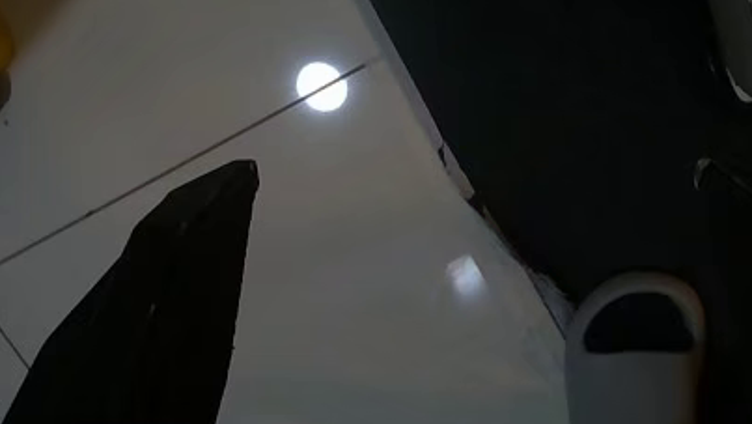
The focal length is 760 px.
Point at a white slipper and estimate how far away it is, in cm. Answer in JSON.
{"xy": [629, 396], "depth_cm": 58.3}
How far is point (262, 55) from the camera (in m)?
0.649
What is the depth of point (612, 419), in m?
0.584
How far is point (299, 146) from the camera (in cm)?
65.9
